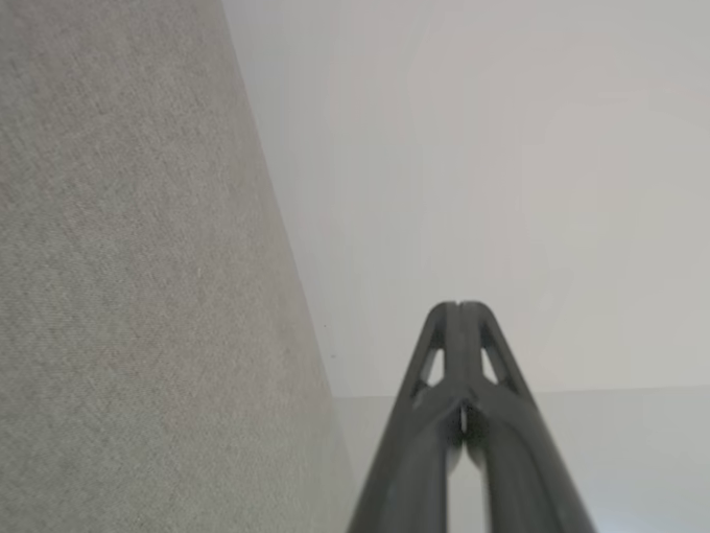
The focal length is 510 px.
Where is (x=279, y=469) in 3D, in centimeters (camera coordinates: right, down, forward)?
(-5.3, 14.9, 40.7)

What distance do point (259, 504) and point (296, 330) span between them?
0.148 meters

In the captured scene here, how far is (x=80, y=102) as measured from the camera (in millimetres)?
212

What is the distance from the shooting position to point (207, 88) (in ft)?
1.046

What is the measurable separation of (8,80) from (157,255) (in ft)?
0.309

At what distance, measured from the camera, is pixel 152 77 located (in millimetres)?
261

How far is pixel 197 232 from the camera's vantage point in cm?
29.5

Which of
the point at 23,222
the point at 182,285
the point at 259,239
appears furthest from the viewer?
the point at 259,239

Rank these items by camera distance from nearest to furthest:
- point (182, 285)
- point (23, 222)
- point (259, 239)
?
point (23, 222), point (182, 285), point (259, 239)

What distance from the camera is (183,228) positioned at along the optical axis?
0.282 metres

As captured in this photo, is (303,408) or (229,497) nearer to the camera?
(229,497)

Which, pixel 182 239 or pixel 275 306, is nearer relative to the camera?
pixel 182 239

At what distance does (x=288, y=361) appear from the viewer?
0.445m

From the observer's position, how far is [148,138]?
0.254m

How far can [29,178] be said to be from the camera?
7.44 inches

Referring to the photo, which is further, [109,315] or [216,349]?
[216,349]

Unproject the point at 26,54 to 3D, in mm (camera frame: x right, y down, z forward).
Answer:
(-108, -71, 189)

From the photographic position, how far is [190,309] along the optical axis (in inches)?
11.22

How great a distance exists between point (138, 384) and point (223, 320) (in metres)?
0.083

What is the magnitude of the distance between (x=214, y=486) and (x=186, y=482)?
3.3 centimetres

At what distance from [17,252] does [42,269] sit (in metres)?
0.011

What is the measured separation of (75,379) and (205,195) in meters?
0.128

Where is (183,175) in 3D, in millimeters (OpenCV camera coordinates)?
(-86, -48, 285)
